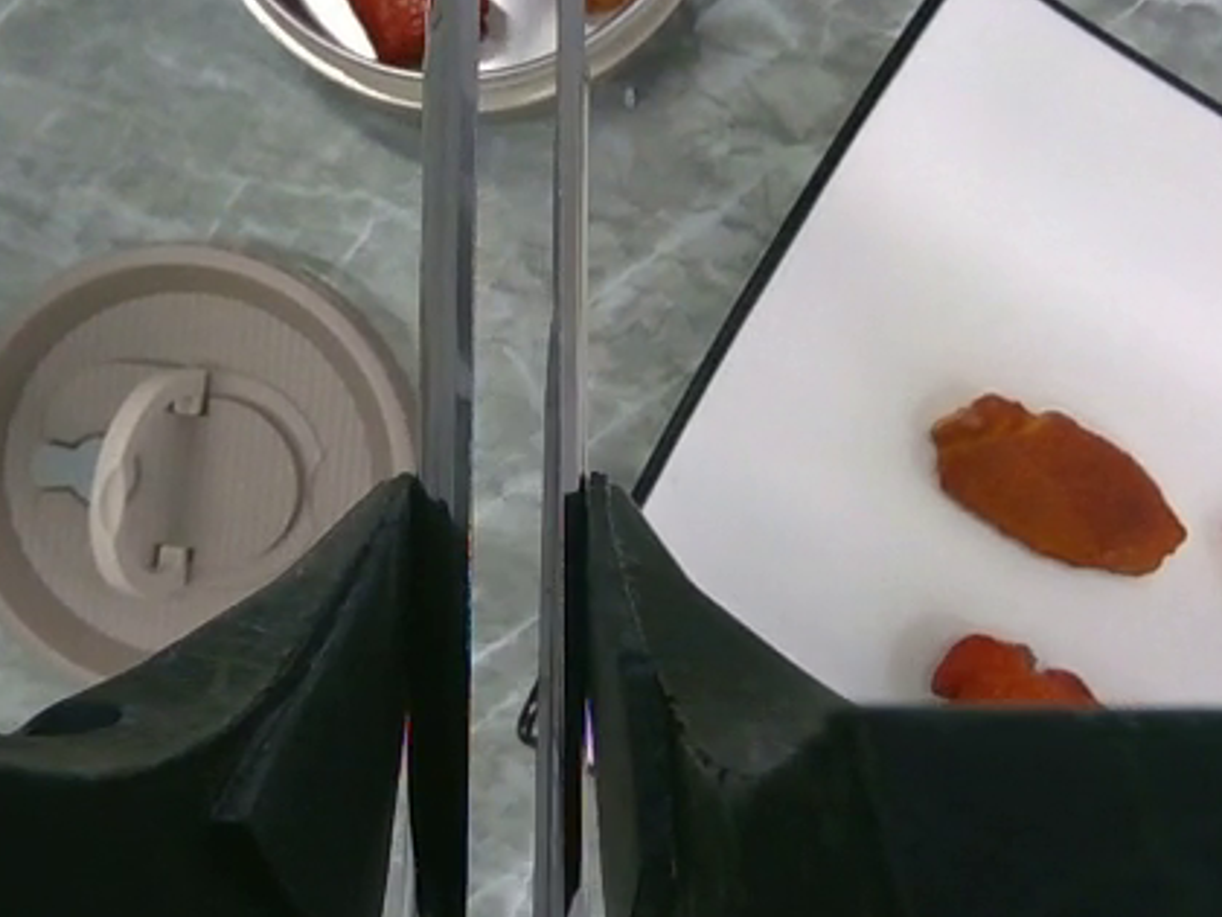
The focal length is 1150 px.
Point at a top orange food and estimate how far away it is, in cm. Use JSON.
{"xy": [1031, 473], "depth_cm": 27.3}
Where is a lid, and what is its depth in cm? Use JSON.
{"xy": [184, 409], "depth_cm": 27.5}
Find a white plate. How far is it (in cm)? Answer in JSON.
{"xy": [1037, 225], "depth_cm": 27.5}
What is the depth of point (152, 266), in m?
0.27
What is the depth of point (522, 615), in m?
0.30
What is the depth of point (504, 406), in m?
0.29
